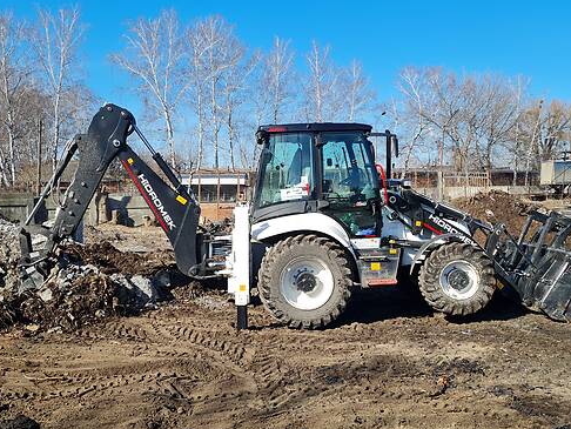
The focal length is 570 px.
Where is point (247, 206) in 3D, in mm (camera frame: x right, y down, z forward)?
(-524, -113, 7792)

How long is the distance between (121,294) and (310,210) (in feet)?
10.0

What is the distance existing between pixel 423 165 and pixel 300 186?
107 feet

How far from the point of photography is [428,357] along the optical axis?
6.19 metres

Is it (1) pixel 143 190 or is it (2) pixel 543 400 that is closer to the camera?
(2) pixel 543 400

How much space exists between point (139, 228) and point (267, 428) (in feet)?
61.3

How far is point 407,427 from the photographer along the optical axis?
14.7 ft

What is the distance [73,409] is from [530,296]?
5.86 metres

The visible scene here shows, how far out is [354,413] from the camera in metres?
4.74

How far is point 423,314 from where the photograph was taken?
8221 millimetres

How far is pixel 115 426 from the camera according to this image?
4.46m

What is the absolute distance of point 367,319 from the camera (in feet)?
26.2

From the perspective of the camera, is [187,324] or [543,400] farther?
[187,324]

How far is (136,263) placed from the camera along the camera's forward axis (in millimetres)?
10830

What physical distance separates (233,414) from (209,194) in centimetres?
2580

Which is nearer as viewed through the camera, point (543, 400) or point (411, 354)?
point (543, 400)

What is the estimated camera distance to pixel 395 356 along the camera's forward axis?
6232 millimetres

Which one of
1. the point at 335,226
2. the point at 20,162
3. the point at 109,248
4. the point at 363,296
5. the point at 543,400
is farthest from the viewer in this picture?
the point at 20,162

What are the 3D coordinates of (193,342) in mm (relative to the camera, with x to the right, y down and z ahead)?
(-1110, 1543, 6828)

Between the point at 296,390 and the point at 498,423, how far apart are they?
1767 millimetres

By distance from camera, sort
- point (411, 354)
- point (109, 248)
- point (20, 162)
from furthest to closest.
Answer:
point (20, 162), point (109, 248), point (411, 354)

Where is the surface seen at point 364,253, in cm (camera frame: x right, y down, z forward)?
(107, 52, 763)

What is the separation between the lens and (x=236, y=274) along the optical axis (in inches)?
281
